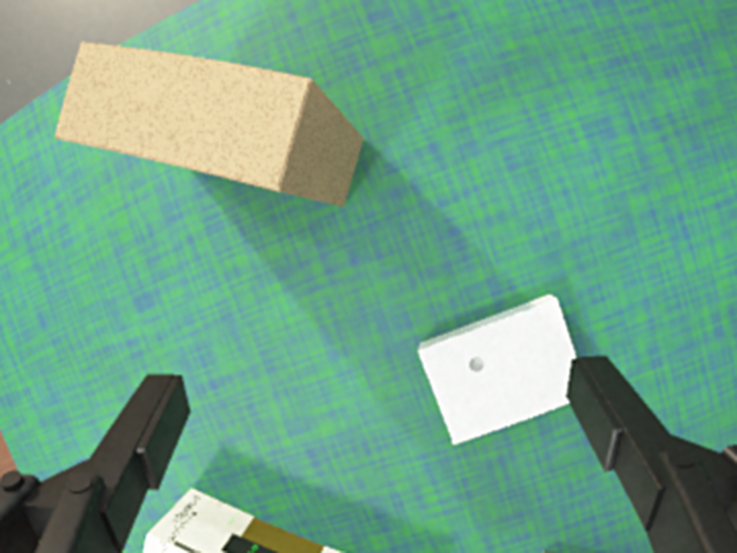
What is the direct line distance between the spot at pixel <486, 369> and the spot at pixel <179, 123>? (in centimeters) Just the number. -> 16
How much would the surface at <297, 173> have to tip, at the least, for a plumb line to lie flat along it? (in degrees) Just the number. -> 0
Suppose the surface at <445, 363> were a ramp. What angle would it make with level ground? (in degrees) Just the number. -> 0
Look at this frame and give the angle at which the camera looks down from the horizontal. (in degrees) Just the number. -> 81
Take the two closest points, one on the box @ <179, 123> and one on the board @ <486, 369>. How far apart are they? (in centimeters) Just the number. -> 7
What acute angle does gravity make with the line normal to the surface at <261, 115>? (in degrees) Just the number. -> 0
